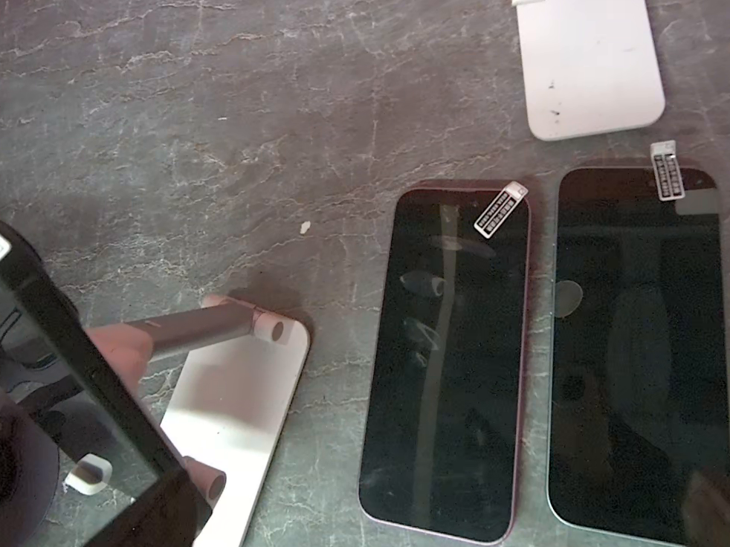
sideways alignment to the white printed tag located at (512,195): 1.5 inches right
end effector tip to the phone located at (443,408) distance: 5.4 inches
remaining stroke from the fingertips to the white printed tag located at (512,195): 6.5 inches
